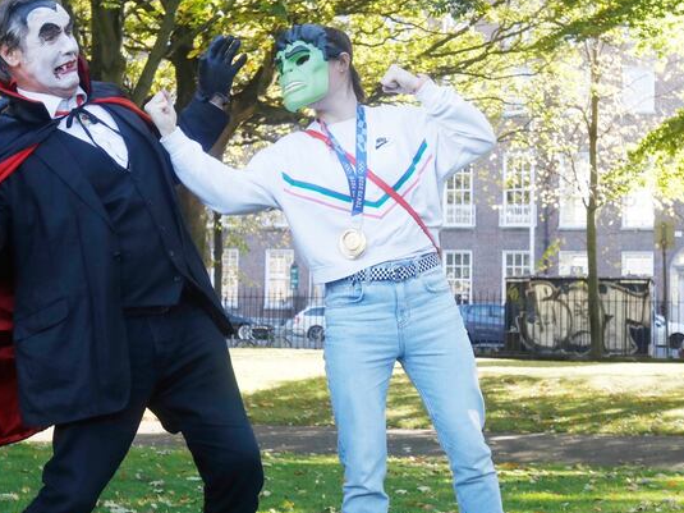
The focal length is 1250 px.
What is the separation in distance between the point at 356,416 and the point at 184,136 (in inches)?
47.5

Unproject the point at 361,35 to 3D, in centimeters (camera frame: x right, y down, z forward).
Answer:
(30, -349, 1984)

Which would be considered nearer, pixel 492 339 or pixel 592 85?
pixel 592 85

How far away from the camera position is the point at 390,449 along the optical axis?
12973 millimetres

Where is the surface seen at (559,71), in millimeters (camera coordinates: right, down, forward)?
(4108, -3507, 23909)

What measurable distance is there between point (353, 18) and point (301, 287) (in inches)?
1195

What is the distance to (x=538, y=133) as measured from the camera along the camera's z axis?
95.0 feet

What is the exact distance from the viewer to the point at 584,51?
1091 inches

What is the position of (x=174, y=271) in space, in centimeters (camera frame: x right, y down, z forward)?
(-57, 5, 427)

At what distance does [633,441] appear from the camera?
13763 mm

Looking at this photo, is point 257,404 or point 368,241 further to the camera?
point 257,404

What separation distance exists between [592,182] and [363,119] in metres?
26.8

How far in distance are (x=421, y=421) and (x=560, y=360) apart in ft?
36.5

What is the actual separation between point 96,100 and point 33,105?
0.29 m

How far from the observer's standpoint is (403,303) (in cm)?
446

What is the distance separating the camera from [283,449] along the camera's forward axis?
1272 cm

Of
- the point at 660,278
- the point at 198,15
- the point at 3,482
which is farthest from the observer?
the point at 660,278

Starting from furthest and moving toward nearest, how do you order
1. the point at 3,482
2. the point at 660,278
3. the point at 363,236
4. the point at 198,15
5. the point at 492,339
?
the point at 660,278 → the point at 492,339 → the point at 198,15 → the point at 3,482 → the point at 363,236

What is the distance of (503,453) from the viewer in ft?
41.5

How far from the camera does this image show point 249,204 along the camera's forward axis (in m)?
4.65

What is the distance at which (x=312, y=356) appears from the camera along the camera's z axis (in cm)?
2382

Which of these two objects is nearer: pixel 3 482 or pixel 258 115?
pixel 3 482

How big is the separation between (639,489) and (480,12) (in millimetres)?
8963
